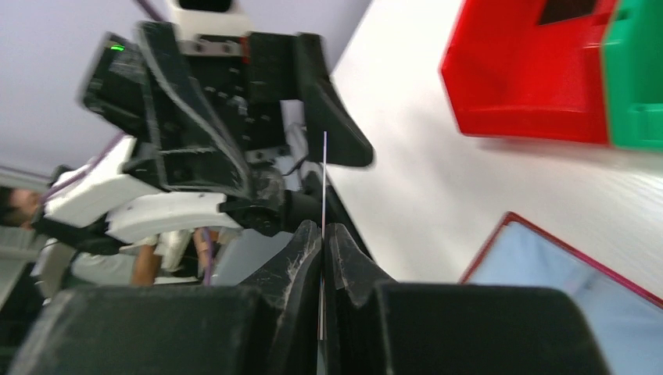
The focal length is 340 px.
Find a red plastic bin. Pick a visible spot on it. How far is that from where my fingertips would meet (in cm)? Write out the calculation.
Where the fingertips would meet: pixel (323, 227), depth ≈ 14.9 cm
Red plastic bin: pixel (521, 68), depth ≈ 30.3 cm
Ahead = object depth - fingertip depth = 30.3 - 14.9 = 15.4 cm
Right of the fingertips ≈ 17.7 cm
Down from the fingertips ≈ -12.5 cm
Distance = √(ahead² + right² + down²) = √(15.4² + 17.7² + (-12.5)²) = 26.6 cm
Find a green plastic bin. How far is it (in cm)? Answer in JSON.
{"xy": [634, 35], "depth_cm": 17.3}
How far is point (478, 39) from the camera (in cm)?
28.4
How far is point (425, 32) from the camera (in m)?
0.446
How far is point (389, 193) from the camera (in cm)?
41.4
